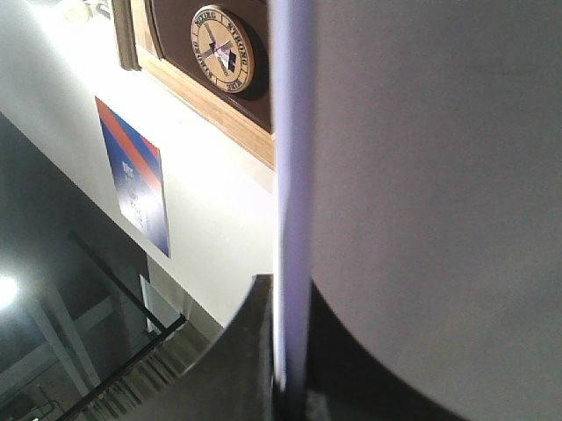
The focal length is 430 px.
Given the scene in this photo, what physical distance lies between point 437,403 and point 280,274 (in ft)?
0.174

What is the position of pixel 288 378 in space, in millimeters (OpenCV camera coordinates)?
(1, 35, 81)

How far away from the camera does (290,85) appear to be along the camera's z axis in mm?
67

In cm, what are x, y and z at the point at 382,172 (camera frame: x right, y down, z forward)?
(13.1, -2.8, 56.9)

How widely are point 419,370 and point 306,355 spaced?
638 millimetres

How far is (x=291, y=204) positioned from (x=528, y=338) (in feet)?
1.845

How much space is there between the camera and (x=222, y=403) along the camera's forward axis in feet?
0.200

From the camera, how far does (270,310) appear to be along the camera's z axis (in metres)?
0.093

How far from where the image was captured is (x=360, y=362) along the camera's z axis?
0.074 meters

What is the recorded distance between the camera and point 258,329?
0.085 m

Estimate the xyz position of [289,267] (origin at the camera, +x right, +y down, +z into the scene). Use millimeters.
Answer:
(1, 15, 88)

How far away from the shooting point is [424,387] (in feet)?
2.066

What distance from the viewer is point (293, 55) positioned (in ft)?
0.217

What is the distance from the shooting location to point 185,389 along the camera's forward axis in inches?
2.59

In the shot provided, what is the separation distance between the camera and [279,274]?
11.1cm
